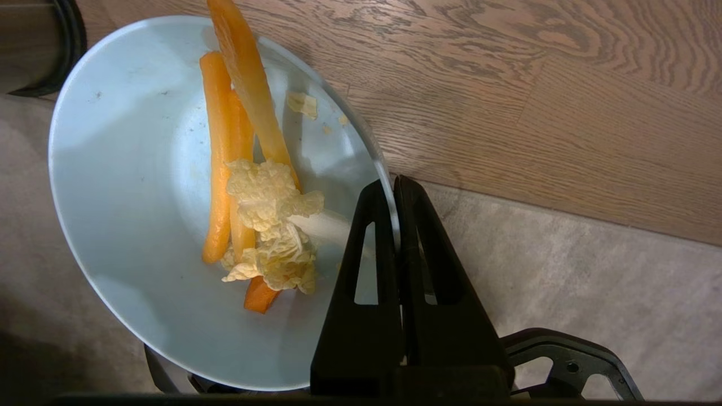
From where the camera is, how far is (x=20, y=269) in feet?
2.518

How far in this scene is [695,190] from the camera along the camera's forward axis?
0.739 meters

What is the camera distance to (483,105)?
0.635 m

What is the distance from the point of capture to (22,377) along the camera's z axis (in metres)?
0.936

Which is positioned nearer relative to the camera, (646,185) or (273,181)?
(273,181)

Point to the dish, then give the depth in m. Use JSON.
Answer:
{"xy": [124, 225], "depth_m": 0.139}

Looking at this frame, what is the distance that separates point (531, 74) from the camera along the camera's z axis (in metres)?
0.613

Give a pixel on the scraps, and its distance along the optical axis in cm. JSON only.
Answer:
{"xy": [247, 192], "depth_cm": 12.5}

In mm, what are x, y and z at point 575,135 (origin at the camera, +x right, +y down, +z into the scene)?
(391, -127, 669)

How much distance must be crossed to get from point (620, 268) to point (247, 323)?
94.4cm

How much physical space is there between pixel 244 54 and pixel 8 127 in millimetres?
789

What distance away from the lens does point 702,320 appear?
934 millimetres

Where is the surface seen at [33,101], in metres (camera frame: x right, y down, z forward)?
(-0.552, -0.170, 0.600)

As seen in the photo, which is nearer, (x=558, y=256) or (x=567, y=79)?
(x=567, y=79)

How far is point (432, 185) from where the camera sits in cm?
70.5

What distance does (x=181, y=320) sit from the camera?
0.139 meters

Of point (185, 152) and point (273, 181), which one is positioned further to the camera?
point (185, 152)

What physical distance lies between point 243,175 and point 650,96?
773mm

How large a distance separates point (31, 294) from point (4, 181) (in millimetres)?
287
